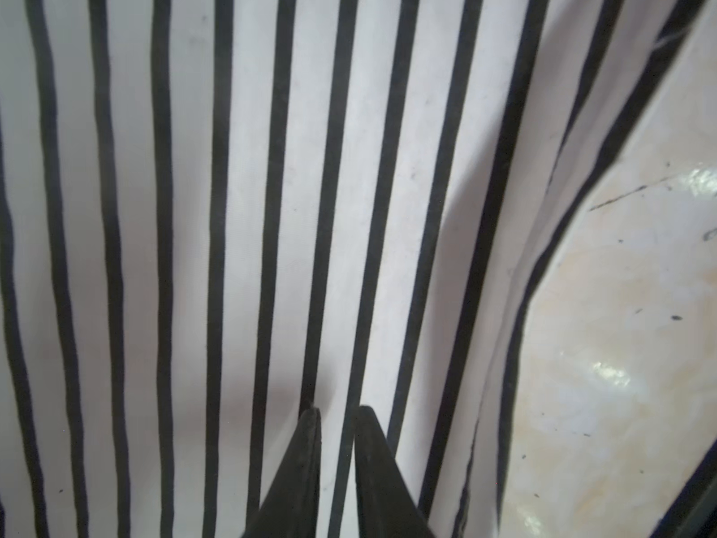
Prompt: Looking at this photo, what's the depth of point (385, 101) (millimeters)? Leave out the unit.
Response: 98

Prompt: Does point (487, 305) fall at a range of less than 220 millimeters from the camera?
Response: Yes

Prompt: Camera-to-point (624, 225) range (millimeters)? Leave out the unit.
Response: 118

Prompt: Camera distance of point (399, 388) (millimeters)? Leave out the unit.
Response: 125

